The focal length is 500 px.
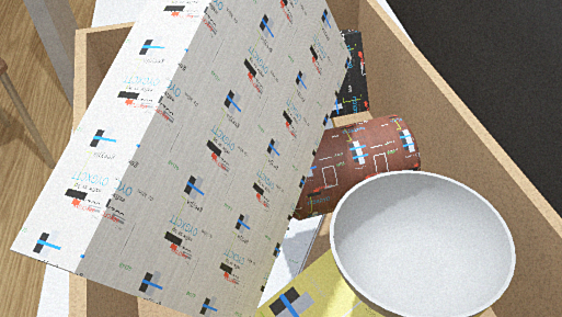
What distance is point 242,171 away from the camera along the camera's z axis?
374 mm

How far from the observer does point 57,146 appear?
214.7 cm

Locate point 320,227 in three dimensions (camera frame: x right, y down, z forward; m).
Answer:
(0.050, 0.088, 0.629)

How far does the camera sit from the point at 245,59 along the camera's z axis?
1.180 ft

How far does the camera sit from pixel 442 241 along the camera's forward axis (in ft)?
1.477

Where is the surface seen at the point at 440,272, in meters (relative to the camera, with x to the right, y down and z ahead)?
(0.143, 0.102, 0.431)

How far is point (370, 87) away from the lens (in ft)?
2.507

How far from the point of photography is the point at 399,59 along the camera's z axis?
2.103ft

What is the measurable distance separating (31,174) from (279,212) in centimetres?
187.0

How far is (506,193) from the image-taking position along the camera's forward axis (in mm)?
458

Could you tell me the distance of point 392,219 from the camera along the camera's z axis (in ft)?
1.518

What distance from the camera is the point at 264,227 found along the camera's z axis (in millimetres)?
410

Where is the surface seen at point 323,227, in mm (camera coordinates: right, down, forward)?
(55, 88, 629)
